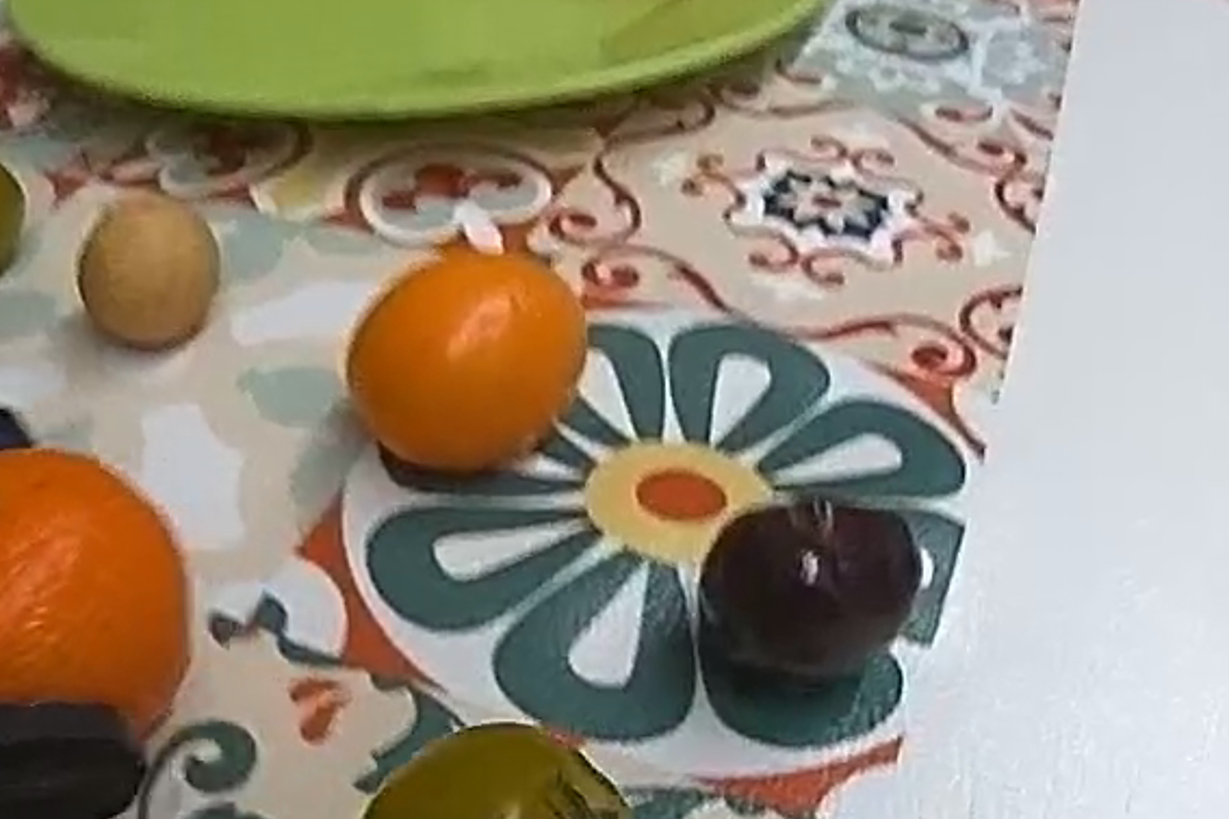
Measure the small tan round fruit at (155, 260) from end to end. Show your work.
Actual size ≈ 2.6 cm
Opposite edges: (115, 341), (183, 205)
Size in pixels = sqrt((183 - 115)^2 + (341 - 205)^2) = 152 px
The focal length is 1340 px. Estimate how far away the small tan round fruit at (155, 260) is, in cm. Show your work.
Distance = focal length * actual size / size in pixels = 1340 * 2.6 / 152 = 22.9 cm
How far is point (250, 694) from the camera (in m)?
0.18
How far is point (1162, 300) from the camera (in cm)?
24.0
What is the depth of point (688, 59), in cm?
26.3
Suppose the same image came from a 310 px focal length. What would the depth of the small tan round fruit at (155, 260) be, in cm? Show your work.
Distance = focal length * actual size / size in pixels = 310 * 2.6 / 152 = 5.3 cm
